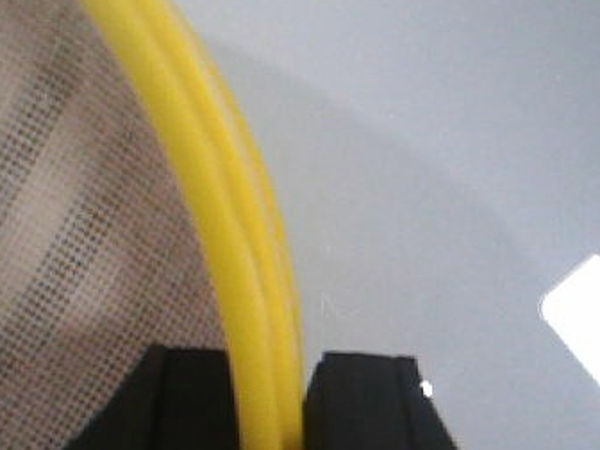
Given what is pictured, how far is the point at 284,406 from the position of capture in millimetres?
96

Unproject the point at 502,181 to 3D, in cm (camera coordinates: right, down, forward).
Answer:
(5.5, -1.2, 24.1)

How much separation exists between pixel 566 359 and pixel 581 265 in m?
0.03

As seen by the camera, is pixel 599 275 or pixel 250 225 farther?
pixel 599 275

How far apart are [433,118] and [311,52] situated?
38 mm

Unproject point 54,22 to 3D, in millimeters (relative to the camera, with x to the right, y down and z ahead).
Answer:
(-40, -33, 143)

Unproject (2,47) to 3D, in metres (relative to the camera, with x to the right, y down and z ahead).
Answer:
(-0.050, -0.030, 0.145)

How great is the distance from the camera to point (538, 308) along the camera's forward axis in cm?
24.0

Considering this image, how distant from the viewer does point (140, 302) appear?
147 mm

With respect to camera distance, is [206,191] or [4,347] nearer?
[206,191]

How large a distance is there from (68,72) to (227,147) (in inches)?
2.37

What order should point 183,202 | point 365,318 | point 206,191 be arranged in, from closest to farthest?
point 206,191
point 183,202
point 365,318

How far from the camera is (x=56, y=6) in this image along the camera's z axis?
5.62 inches

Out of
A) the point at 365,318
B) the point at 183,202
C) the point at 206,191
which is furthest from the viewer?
the point at 365,318

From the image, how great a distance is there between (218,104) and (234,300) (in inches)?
0.95

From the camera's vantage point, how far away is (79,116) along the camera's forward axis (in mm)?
146

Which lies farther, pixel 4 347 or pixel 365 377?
pixel 4 347

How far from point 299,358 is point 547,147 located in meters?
0.15

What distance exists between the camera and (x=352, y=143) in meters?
0.24

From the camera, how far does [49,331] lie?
147mm

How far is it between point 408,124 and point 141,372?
0.495ft

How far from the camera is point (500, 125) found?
24.1cm

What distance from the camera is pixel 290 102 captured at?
24.0 centimetres
